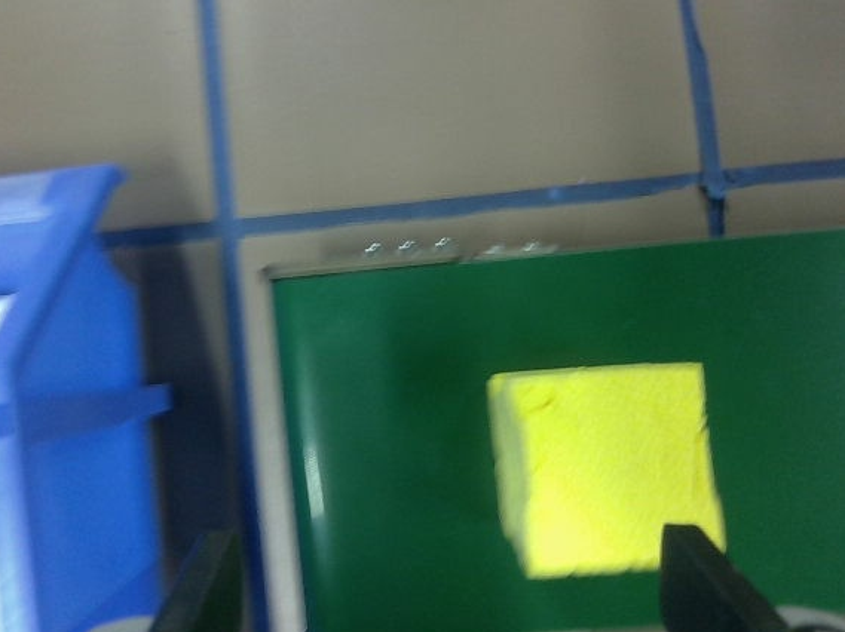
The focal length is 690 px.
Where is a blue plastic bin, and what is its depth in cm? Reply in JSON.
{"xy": [66, 404], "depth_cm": 24.3}
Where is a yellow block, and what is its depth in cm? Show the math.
Pixel: (600, 448)
Endpoints: (597, 366), (616, 572)
Size in pixels = √((616 - 597)² + (572 - 366)²) = 207 px
Physical size ≈ 6.9 cm
Depth = focal length · physical size / size in pixels = 690 · 6.9 / 207 = 23.0 cm
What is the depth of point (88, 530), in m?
0.257
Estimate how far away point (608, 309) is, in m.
0.268
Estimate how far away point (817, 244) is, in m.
0.267
